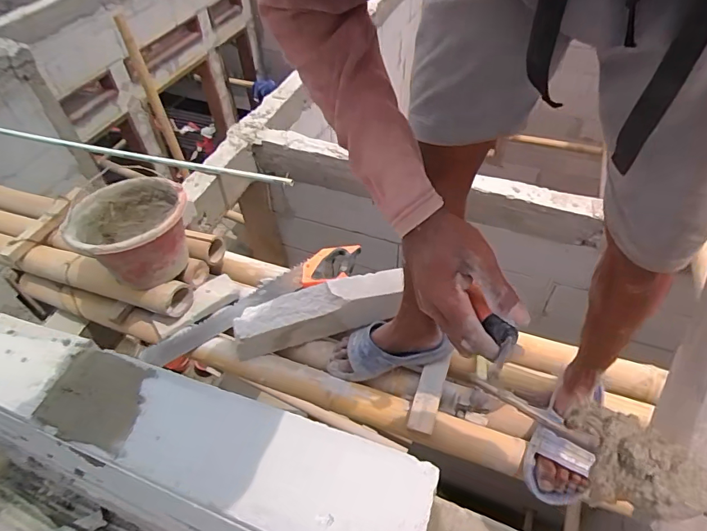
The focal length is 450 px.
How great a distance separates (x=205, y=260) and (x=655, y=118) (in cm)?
91.8

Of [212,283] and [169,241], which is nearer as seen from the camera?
[169,241]

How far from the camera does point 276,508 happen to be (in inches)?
10.96

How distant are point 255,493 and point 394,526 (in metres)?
0.089

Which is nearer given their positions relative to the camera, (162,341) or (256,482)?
(256,482)

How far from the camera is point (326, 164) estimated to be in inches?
68.11

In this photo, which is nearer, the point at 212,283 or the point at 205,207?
the point at 212,283

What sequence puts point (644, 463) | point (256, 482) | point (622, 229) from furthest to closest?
1. point (622, 229)
2. point (256, 482)
3. point (644, 463)

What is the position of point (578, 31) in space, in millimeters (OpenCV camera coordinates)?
(212, -220, 424)

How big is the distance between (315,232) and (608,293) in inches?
51.34

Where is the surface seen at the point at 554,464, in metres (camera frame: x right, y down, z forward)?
(0.336, 0.333, 0.752)

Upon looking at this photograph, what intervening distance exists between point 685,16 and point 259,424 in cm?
44.0

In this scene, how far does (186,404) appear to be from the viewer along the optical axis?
337 millimetres

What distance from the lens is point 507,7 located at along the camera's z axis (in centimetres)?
45.1

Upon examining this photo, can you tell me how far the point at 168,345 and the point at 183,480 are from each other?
0.732 metres

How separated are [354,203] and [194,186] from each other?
604mm

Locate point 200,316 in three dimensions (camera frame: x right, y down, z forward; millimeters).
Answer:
(-348, 117, 1023)

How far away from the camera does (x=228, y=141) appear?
63.37 inches

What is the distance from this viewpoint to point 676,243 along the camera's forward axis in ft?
1.584

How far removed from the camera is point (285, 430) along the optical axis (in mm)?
314

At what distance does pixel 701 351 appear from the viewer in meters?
0.427

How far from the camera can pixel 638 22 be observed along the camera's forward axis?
0.372m

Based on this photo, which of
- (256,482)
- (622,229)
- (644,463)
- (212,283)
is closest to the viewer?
(644,463)
